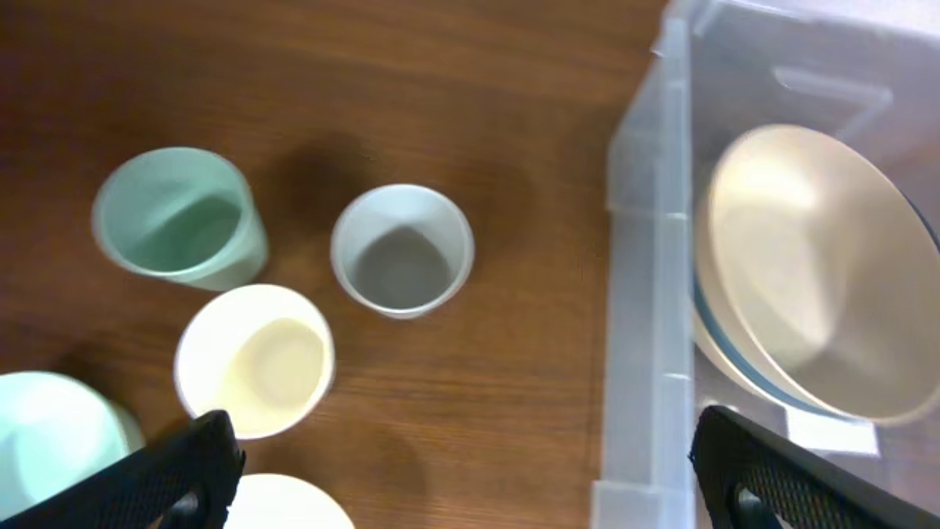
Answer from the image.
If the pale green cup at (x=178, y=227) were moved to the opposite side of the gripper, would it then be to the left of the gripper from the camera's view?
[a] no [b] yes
[a]
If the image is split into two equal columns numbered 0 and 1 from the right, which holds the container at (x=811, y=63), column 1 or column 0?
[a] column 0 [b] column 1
[a]
